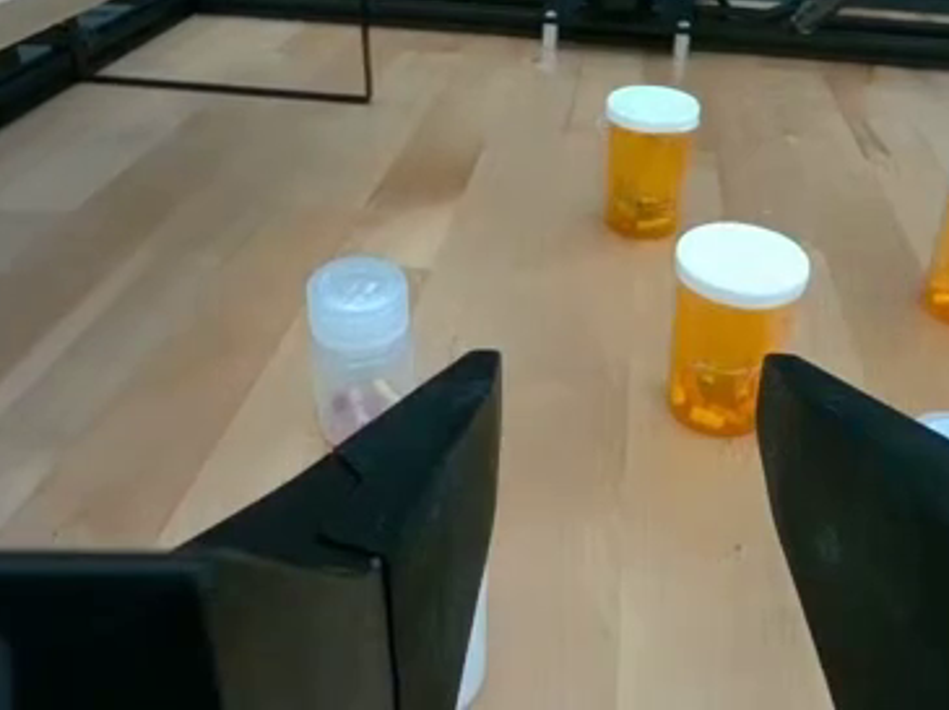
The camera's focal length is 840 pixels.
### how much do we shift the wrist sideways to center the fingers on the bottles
0.048 meters to the right

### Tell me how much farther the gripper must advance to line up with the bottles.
0.160 meters

